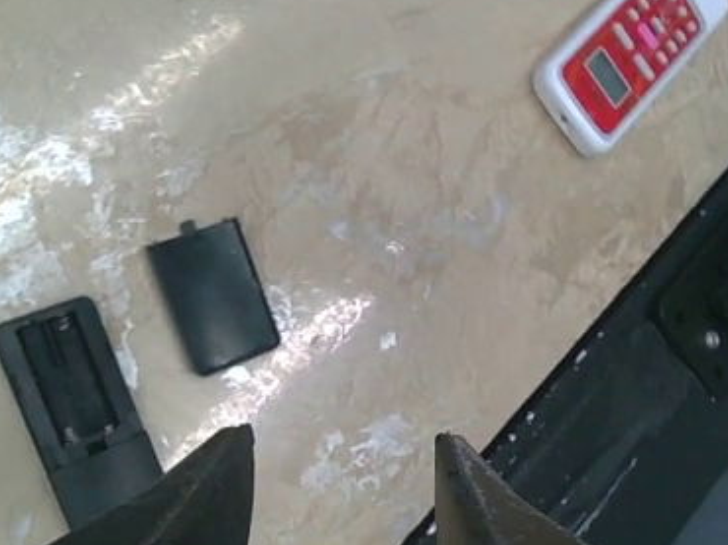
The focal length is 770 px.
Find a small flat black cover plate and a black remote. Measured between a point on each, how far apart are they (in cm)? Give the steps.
Small flat black cover plate: pixel (217, 298), depth: about 30.6 cm
Black remote: pixel (73, 406), depth: about 28.1 cm
Difference in the image plane: about 6.2 cm
Depth difference = 30.6 - 28.1 = 2.5 cm
Straight-line distance = sqrt(difference in the image plane^2 + depth difference^2) = sqrt(6.2^2 + 2.5^2) = 6.7 cm
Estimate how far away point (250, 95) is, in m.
0.32
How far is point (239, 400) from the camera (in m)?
0.32
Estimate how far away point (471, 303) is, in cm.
36.2
